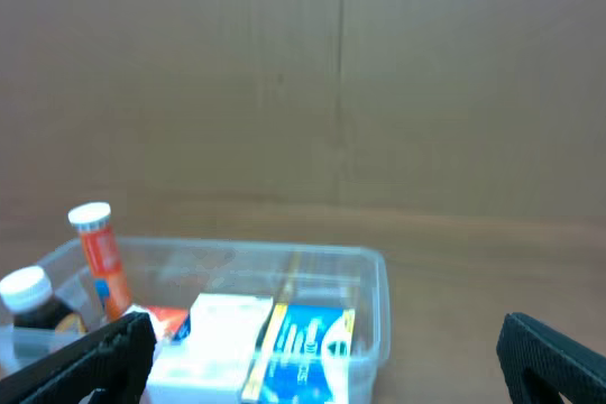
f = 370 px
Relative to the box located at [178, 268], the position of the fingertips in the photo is lower.
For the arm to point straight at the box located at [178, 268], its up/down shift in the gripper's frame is 14.7 cm down.
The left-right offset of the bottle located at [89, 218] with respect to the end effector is 21.1 cm to the left.
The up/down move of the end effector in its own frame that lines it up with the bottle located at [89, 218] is 7.9 cm down.
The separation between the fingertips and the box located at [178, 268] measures 31.6 cm.
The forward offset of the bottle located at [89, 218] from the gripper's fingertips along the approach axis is 21.7 cm.
